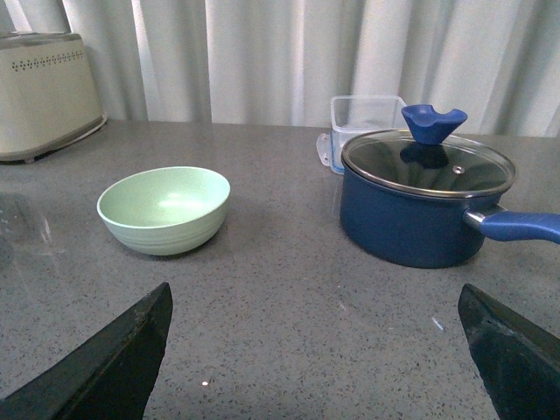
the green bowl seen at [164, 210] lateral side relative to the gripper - left
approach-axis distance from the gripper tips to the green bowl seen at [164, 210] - 29.2 cm
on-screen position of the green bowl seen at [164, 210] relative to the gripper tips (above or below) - above
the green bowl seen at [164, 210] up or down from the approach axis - down
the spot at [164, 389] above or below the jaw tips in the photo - below
